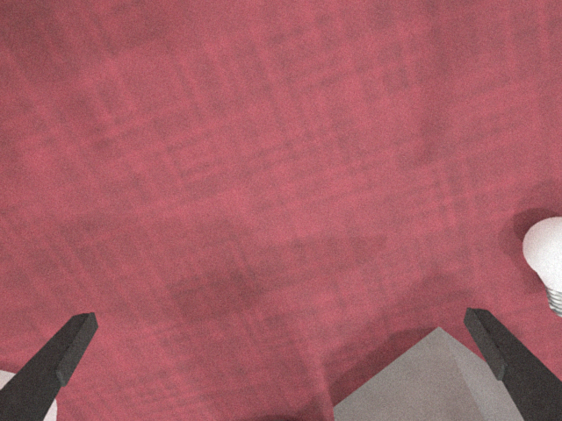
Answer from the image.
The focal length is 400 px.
<question>What is the Euclidean distance between the spot at (90,179) and the spot at (270,420), in millimetres? No need to be exact. Don't use digits.</question>
<answer>One hundred fifty millimetres</answer>
<question>The spot at (489,26) and the spot at (215,384): distance, in millimetres? No need to be exact. Don't use digits.</question>
<answer>One hundred ninety millimetres</answer>
<question>Tell me the distance from the camera to the spot at (270,420). Report lengths in millimetres. No need to be exact. Don't use digits.</question>
<answer>Two hundred seven millimetres</answer>
<question>For this image, determine the depth of the spot at (106,124). Report lengths in millimetres. No need to be exact. Don't use digits.</question>
<answer>One hundred forty-four millimetres</answer>
<question>the depth at the spot at (489,26), in millimetres? No need to be exact. Don't use digits.</question>
<answer>One hundred twenty-seven millimetres</answer>
